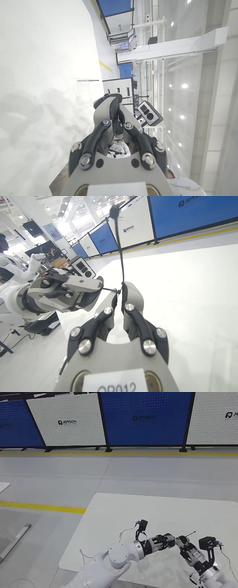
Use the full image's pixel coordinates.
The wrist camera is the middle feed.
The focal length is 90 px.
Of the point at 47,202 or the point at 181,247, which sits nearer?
the point at 181,247

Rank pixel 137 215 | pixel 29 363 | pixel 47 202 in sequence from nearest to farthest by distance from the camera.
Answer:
pixel 29 363, pixel 137 215, pixel 47 202

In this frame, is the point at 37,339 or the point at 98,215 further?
the point at 98,215

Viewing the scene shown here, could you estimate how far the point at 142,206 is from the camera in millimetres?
1871

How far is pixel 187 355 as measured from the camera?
147 mm

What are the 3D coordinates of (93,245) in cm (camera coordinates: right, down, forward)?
(-121.7, -196.2, 373.8)

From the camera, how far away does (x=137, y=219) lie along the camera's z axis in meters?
2.090

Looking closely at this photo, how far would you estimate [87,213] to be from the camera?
4.660 m

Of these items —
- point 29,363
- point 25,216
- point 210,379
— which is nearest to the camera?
point 210,379

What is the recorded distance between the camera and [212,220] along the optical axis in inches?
56.69

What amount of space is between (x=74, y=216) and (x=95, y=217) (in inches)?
44.28

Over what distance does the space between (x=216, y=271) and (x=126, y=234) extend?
9.221 ft

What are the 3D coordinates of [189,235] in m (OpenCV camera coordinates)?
(1.409, -1.117, 1.737)

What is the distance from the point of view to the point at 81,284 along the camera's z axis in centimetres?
15.0

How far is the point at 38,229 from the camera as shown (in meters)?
3.636

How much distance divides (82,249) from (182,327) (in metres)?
5.177

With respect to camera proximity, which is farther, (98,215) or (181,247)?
(98,215)

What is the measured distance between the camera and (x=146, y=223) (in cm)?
204.8

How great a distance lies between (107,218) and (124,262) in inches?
110.48

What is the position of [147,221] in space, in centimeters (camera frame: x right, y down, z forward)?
(64.6, -162.3, 200.9)

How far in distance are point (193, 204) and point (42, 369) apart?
133.36 inches

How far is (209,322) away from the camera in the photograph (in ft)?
0.551

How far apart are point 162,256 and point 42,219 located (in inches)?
220.16
